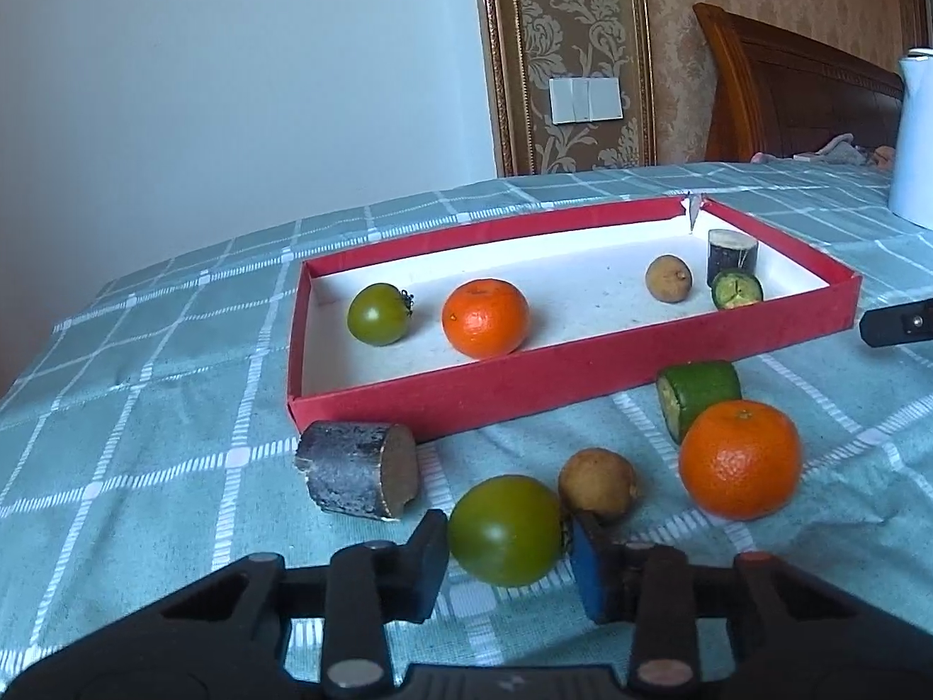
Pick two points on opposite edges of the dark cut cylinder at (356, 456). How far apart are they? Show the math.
Real size ≈ 3.3 cm
Edges: (355, 516), (358, 422)
Size in the image = sqrt((358 - 355)^2 + (516 - 422)^2) = 94 px
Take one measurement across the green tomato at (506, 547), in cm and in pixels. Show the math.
Real size ≈ 3.2 cm
Edges: (506, 475), (506, 588)
Size in the image = 588 - 475 = 113 px
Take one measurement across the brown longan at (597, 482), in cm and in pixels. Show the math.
Real size ≈ 2.7 cm
Edges: (559, 471), (638, 495)
Size in the image = sqrt((638 - 559)^2 + (495 - 471)^2) = 83 px
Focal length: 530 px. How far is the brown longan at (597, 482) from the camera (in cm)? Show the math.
Depth = focal length * real size / size in the image = 530 * 2.7 / 83 = 17.2 cm
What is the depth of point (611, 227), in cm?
39.6
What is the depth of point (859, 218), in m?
0.49
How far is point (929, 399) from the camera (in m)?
0.20
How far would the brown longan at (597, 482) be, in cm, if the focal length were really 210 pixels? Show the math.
Depth = focal length * real size / size in the image = 210 * 2.7 / 83 = 6.8 cm
